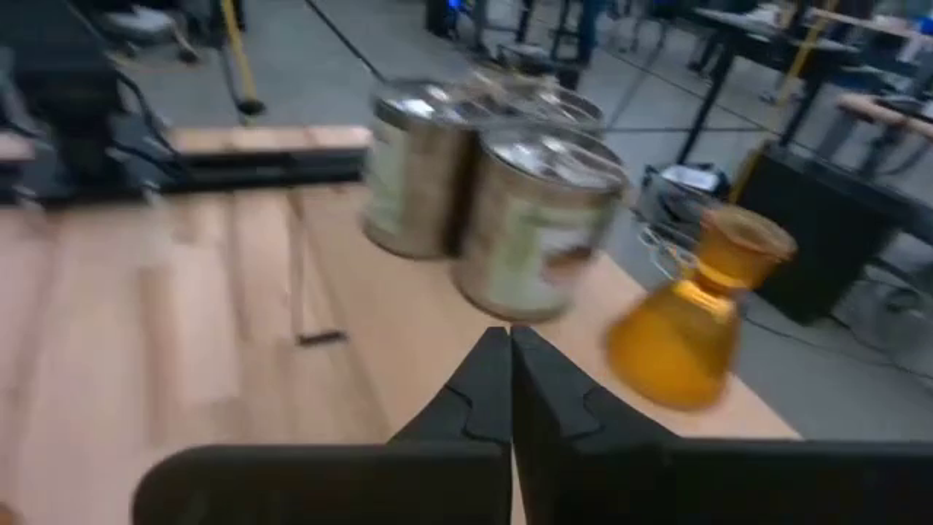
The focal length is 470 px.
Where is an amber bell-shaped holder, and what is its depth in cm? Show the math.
Position in the image: (672, 340)
Edge pixels: (646, 397), (743, 211)
Apparent span = √((743 − 646)² + (397 − 211)²) = 210 px
Actual span ≈ 10.4 cm
Depth = focal length × actual span ÷ apparent span = 470 × 10.4 ÷ 210 = 23.3 cm
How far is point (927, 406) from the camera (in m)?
1.777
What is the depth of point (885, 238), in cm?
176.3
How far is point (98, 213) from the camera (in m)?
0.501
